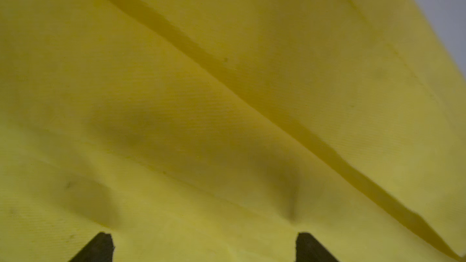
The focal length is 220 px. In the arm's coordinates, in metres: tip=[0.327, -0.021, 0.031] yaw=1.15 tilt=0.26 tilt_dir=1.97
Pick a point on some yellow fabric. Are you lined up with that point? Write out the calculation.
Yellow fabric: pixel (221, 98)
Spot straight below the gripper: (199, 218)
Error right in the image ≈ 0.011 m
Error up in the image ≈ 0.057 m
Image right, in the arm's axes = (cos(yaw), sin(yaw)) = (cos(1.15), sin(1.15)) = (0.408, 0.913)
Image up, in the arm's axes = (-sin(yaw), cos(yaw)) = (-0.913, 0.408)
Move = error right · image right + error up · image up = 0.011 · (0.408, 0.913) + 0.057 · (-0.913, 0.408) = (-0.048, 0.033) m
Target = tip + move = (0.327, -0.021) + (-0.048, 0.033) = (0.279, 0.012) m
Length of the move = √((-0.048)² + 0.033²) = 0.058 m
Lined up (within 0.02 m)? 0.058 ≥ 0.02, so no
